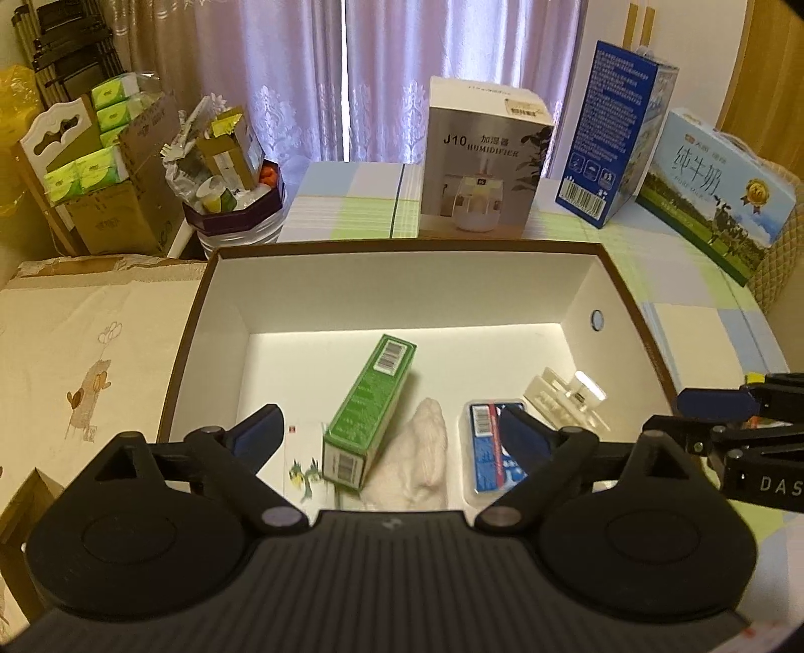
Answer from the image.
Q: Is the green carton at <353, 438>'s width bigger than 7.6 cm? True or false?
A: false
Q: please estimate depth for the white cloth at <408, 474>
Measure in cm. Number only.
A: 22.1
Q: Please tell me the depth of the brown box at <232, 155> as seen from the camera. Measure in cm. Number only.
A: 80.9
